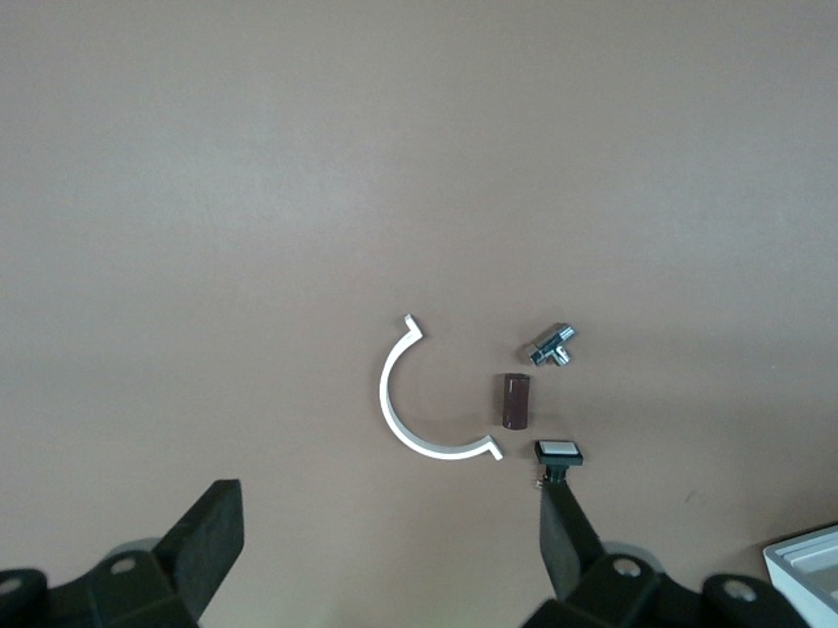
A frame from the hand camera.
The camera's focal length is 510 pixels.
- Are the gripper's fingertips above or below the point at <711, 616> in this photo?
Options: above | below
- above
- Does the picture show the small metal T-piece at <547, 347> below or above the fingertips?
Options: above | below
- above
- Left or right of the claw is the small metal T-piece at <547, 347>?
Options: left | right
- right
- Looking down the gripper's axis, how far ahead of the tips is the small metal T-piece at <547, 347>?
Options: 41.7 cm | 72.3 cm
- 41.7 cm
